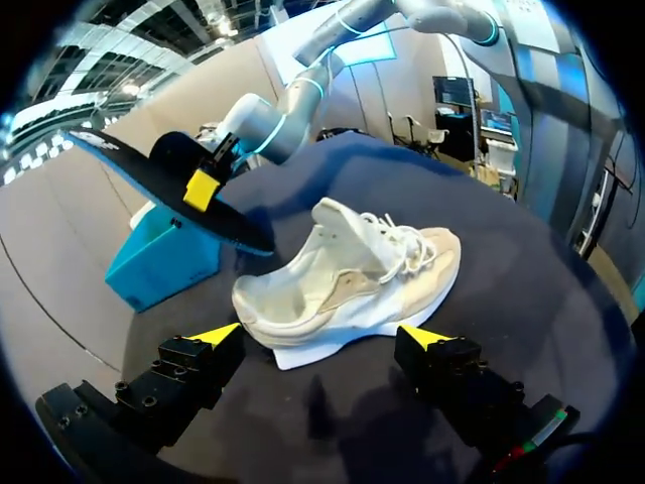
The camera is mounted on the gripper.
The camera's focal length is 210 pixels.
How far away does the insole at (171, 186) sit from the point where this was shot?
Around 0.141 m
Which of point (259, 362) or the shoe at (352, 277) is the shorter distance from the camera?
The shoe at (352, 277)
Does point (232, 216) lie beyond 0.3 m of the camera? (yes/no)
No
